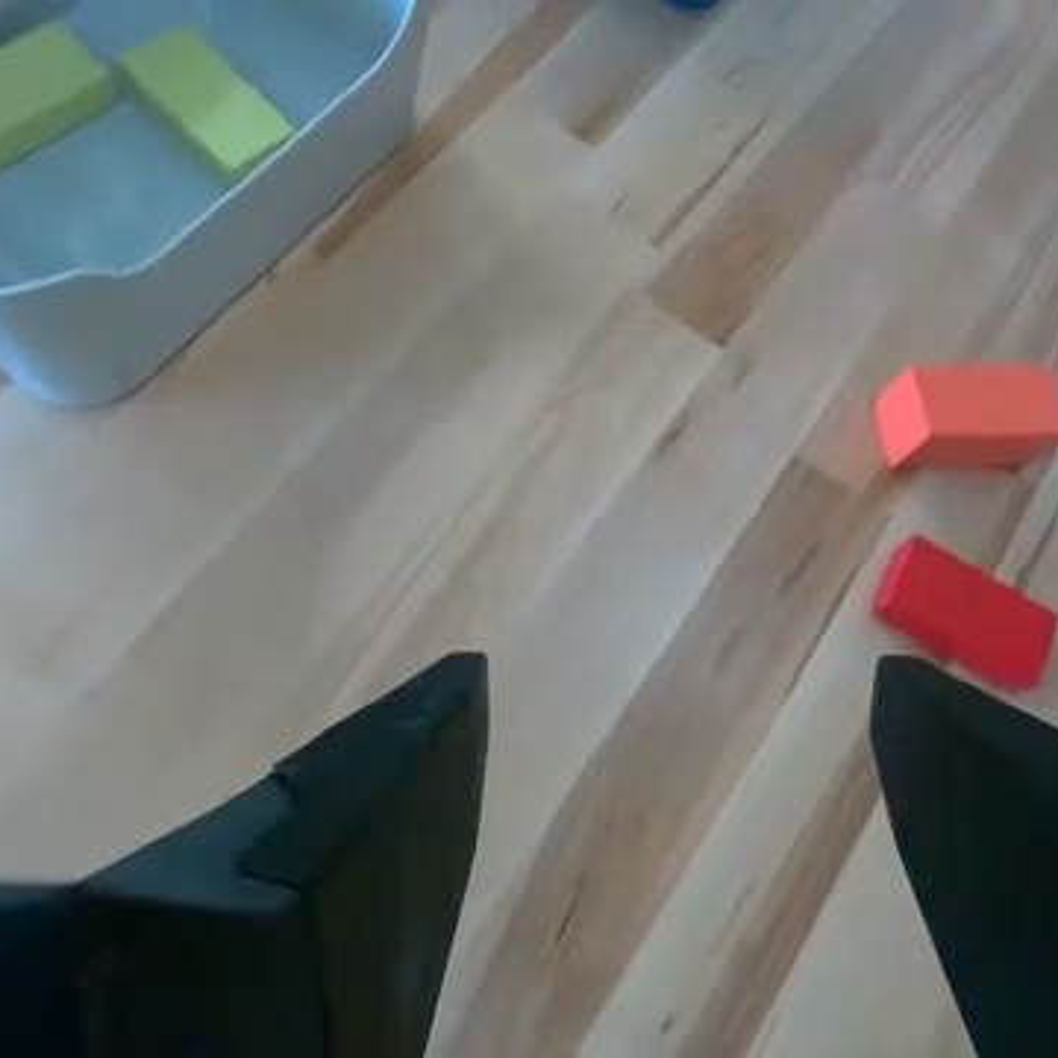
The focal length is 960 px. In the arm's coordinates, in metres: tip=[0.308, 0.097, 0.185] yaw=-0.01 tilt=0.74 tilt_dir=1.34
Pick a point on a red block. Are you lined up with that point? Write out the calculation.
Red block: pixel (947, 603)
Where the gripper would land, going straight down: (520, 834)
Error right in the image: about 0.145 m
Error up in the image: about 0.077 m
Image right, in the arm's axes = (cos(yaw), sin(yaw)) = (cos(-0.01), sin(-0.01)) = (1.000, -0.010)
Image up, in the arm's axes = (-sin(yaw), cos(yaw)) = (0.010, 1.000)
Move = error right * image right + error up * image up = 0.145 * (1.000, -0.010) + 0.077 * (0.010, 1.000) = (0.146, 0.076) m
Goal = tip + move = (0.308, 0.097) + (0.146, 0.076) = (0.454, 0.173) m
Length of the move = sqrt(0.146^2 + 0.076^2) = 0.165 m
Lined up (within 0.02 m)? 0.165 >= 0.02, so no
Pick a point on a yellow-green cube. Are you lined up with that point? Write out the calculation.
Yellow-green cube: pixel (33, 86)
Where the gripper would land, going straight down: (520, 834)
Error right in the image: about -0.175 m
Error up in the image: about 0.237 m
Image right, in the arm's axes = (cos(yaw), sin(yaw)) = (cos(-0.01), sin(-0.01)) = (1.000, -0.010)
Image up, in the arm's axes = (-sin(yaw), cos(yaw)) = (0.010, 1.000)
Move = error right * image right + error up * image up = -0.175 * (1.000, -0.010) + 0.237 * (0.010, 1.000) = (-0.173, 0.239) m
Goal = tip + move = (0.308, 0.097) + (-0.173, 0.239) = (0.135, 0.336) m
Length of the move = sqrt((-0.173)^2 + 0.239^2) = 0.295 m
Lined up (within 0.02 m)? 0.295 >= 0.02, so no
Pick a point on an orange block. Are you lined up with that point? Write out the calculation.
Orange block: pixel (968, 412)
Where the gripper would land, going straight down: (520, 834)
Error right in the image: about 0.153 m
Error up in the image: about 0.144 m
Image right, in the arm's axes = (cos(yaw), sin(yaw)) = (cos(-0.01), sin(-0.01)) = (1.000, -0.010)
Image up, in the arm's axes = (-sin(yaw), cos(yaw)) = (0.010, 1.000)
Move = error right * image right + error up * image up = 0.153 * (1.000, -0.010) + 0.144 * (0.010, 1.000) = (0.154, 0.142) m
Goal = tip + move = (0.308, 0.097) + (0.154, 0.142) = (0.462, 0.239) m
Length of the move = sqrt(0.154^2 + 0.142^2) = 0.209 m
Lined up (within 0.02 m)? 0.209 >= 0.02, so no
